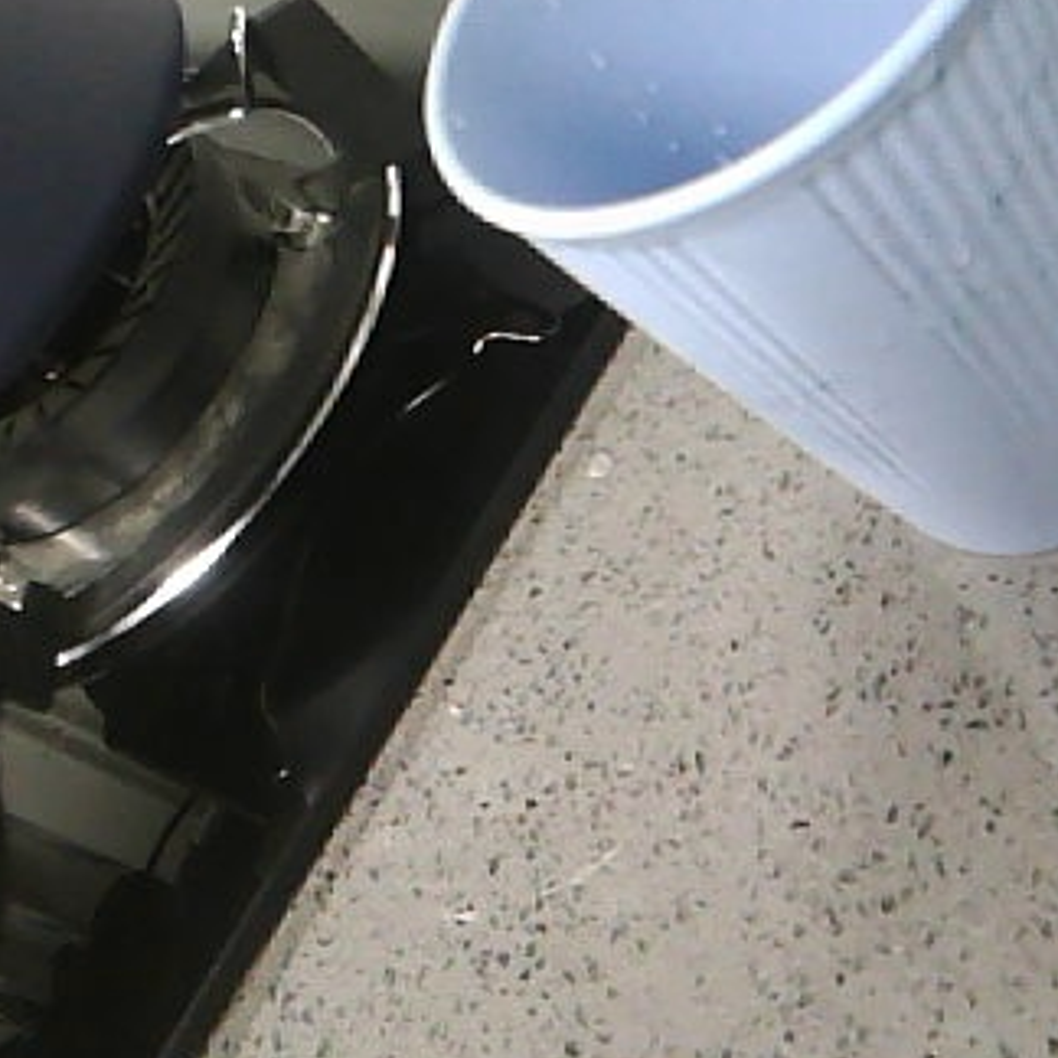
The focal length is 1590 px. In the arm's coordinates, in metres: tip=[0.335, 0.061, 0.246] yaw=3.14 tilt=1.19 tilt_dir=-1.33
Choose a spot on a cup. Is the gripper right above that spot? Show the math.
Cup: pixel (772, 60)
Where the gripper would land: below the picture
Gap right in the picture ≈ 0.005 m
Gap up in the picture ≈ 0.128 m
Picture right, in the arm's axes = (cos(yaw), sin(yaw)) = (cos(3.14), sin(3.14)) = (-1.000, 0.002)
Picture up, in the arm's axes = (-sin(yaw), cos(yaw)) = (-0.002, -1.000)
Move = gap right × picture right + gap up × picture up = 0.005 × (-1.000, 0.002) + 0.128 × (-0.002, -1.000) = (-0.005, -0.128) m
Target = tip + move = (0.335, 0.061) + (-0.005, -0.128) = (0.330, -0.067) m
Length of the move = √((-0.005)² + (-0.128)²) = 0.128 m
Lined up (within 0.02 m)? 0.128 ≥ 0.02, so no
